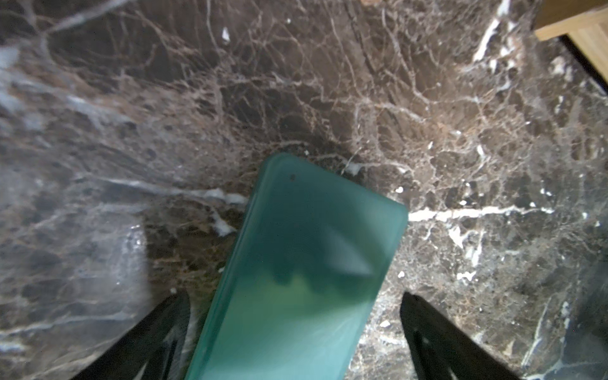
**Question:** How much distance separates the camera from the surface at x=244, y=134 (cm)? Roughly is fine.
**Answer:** 10 cm

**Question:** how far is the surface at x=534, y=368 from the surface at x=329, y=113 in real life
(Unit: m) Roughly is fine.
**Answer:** 0.32 m

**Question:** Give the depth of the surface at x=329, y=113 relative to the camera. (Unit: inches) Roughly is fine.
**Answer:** 4 in

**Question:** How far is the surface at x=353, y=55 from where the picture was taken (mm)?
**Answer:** 104 mm

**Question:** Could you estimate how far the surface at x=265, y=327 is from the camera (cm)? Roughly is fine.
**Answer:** 8 cm

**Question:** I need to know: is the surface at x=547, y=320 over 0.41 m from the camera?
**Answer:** nope

